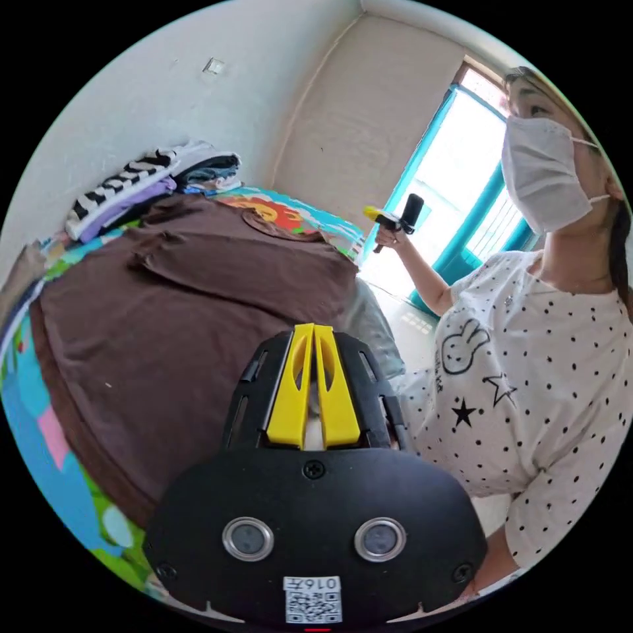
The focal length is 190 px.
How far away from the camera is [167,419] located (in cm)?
17.1

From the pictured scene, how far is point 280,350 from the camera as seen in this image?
0.097 m

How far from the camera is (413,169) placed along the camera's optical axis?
1.315 meters

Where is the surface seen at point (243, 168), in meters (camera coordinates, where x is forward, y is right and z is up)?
(1.212, -0.678, 1.359)

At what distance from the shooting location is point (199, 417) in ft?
0.639

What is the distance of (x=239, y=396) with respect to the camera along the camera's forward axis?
7.2 cm

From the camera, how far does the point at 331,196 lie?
172.0 cm

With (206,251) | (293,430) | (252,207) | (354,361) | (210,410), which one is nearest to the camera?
(293,430)

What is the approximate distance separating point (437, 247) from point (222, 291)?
244.1 cm

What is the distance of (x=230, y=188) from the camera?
0.800m

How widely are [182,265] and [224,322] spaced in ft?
0.637

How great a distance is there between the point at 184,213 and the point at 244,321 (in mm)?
530

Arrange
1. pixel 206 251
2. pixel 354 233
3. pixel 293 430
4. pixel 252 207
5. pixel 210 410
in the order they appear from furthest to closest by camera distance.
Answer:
pixel 354 233 > pixel 252 207 > pixel 206 251 > pixel 210 410 > pixel 293 430

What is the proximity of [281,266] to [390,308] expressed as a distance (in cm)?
196.8

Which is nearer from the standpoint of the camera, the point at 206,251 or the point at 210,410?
the point at 210,410

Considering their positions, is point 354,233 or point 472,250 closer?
point 354,233

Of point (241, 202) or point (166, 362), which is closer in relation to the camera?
point (166, 362)

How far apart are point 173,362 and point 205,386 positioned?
0.063 meters

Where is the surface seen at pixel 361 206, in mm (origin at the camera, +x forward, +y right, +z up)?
(1723, 435, 1237)

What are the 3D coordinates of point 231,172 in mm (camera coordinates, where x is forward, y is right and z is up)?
(731, -477, 807)

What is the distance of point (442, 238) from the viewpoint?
1.815 metres

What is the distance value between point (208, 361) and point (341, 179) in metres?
2.063

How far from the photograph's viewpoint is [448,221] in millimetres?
1653
